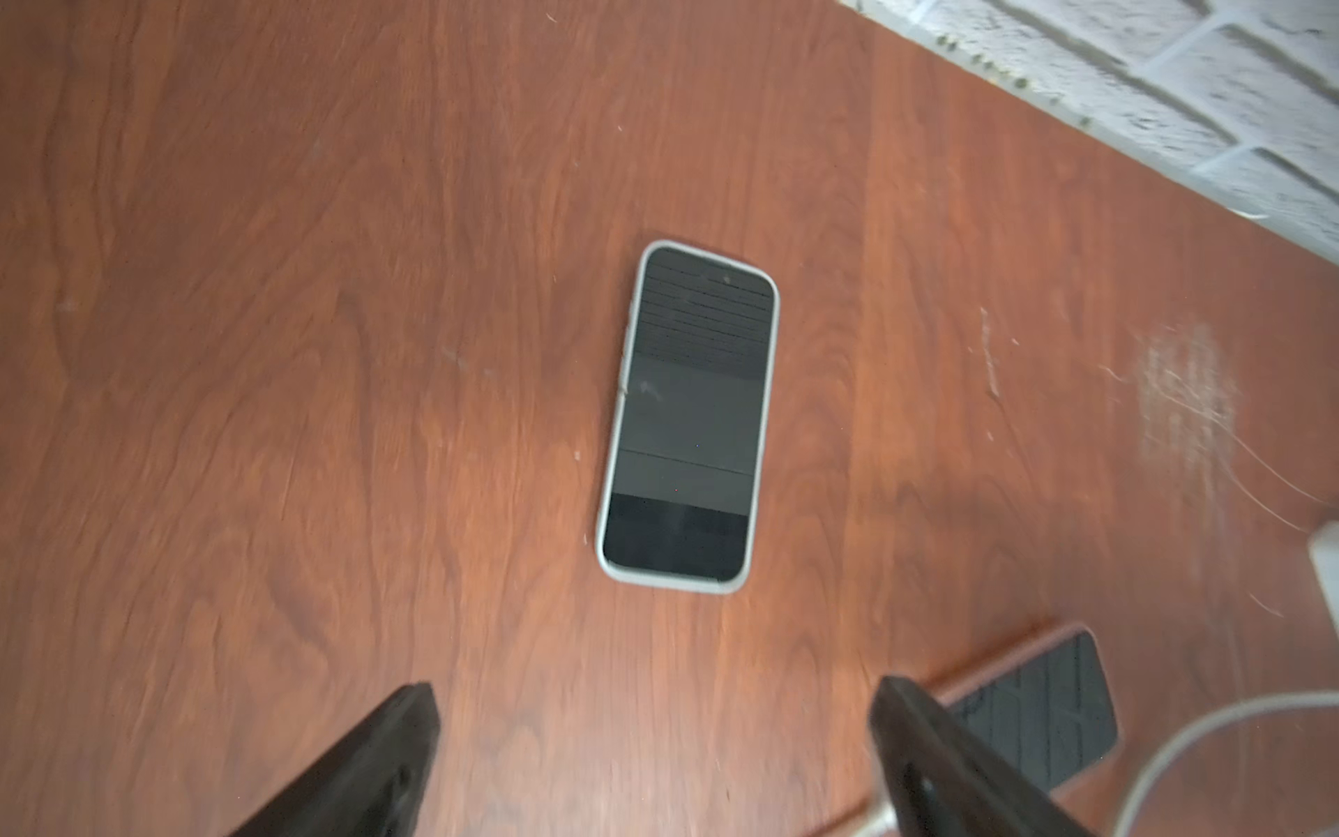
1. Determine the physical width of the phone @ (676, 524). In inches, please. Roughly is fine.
3in
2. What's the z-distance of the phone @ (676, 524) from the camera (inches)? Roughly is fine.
8in
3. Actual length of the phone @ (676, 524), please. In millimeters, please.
151mm
